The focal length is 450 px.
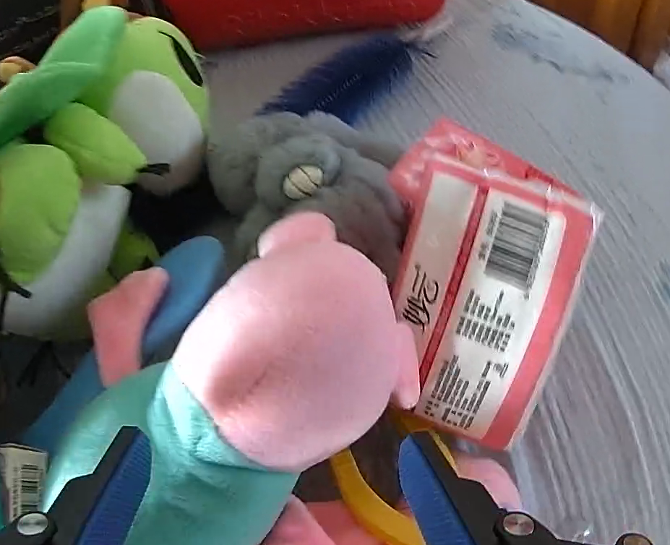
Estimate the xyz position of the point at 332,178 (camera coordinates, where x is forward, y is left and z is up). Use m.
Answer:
(0.224, 0.001, 0.048)

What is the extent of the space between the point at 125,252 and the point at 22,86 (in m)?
0.122

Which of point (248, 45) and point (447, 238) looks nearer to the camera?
point (447, 238)

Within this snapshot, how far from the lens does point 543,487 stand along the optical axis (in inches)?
8.15

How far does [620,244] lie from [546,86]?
0.659 feet

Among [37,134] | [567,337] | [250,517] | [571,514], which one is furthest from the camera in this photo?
[567,337]

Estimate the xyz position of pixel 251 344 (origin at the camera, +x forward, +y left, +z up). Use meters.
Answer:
(0.125, 0.024, -0.021)

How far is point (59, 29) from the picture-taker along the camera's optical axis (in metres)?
0.343

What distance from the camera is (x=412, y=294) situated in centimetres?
18.6

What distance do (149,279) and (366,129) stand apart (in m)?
0.233

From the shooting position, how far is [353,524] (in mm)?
156

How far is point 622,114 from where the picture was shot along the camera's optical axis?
384 millimetres

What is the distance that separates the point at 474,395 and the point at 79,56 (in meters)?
0.248

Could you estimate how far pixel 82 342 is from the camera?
23.5cm

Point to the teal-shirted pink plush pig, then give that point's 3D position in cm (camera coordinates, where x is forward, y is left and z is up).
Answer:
(242, 410), at (12.2, 2.6, -4.0)

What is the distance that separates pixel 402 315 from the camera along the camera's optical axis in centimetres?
18.9

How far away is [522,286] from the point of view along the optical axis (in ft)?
0.553

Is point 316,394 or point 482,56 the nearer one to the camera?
point 316,394
